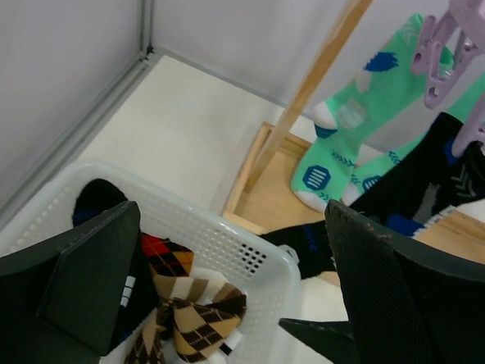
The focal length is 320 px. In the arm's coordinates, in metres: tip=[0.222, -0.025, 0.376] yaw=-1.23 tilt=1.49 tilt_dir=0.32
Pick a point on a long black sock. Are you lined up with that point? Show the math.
Long black sock: pixel (432, 181)
Where the gripper would land if lowered straight down: (166, 323)
Offset right in the image ≈ 0.204 m
Offset up in the image ≈ 0.086 m
Image right, in the arm's axes = (cos(yaw), sin(yaw)) = (cos(-1.23), sin(-1.23)) = (0.334, -0.942)
Image up, in the arm's axes = (-sin(yaw), cos(yaw)) = (0.942, 0.334)
Move = offset right * image right + offset up * image up = 0.204 * (0.334, -0.942) + 0.086 * (0.942, 0.334) = (0.149, -0.163) m
Goal = tip + move = (0.222, -0.025) + (0.149, -0.163) = (0.371, -0.188) m
Length of the move = sqrt(0.149^2 + (-0.163)^2) = 0.221 m
Lined up (within 0.02 m)? 0.221 >= 0.02, so no
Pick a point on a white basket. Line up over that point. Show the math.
White basket: pixel (260, 269)
Where the gripper would land if lowered straight down: (166, 323)
Offset right in the image ≈ 0.124 m
Offset up in the image ≈ 0.076 m
Image right, in the arm's axes = (cos(yaw), sin(yaw)) = (cos(-1.23), sin(-1.23)) = (0.334, -0.942)
Image up, in the arm's axes = (-sin(yaw), cos(yaw)) = (0.942, 0.334)
Move = offset right * image right + offset up * image up = 0.124 * (0.334, -0.942) + 0.076 * (0.942, 0.334) = (0.113, -0.091) m
Goal = tip + move = (0.222, -0.025) + (0.113, -0.091) = (0.335, -0.116) m
Length of the move = sqrt(0.113^2 + (-0.091)^2) = 0.145 m
Lined up already (within 0.02 m)? 0.145 >= 0.02, so no
